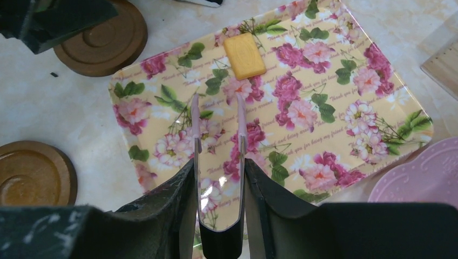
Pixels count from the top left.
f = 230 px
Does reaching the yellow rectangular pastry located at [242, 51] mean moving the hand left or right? Right
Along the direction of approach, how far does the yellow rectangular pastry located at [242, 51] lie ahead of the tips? 16.1 centimeters
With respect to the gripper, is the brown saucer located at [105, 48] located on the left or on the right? Left
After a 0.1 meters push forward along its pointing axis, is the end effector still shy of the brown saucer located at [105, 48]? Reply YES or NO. YES
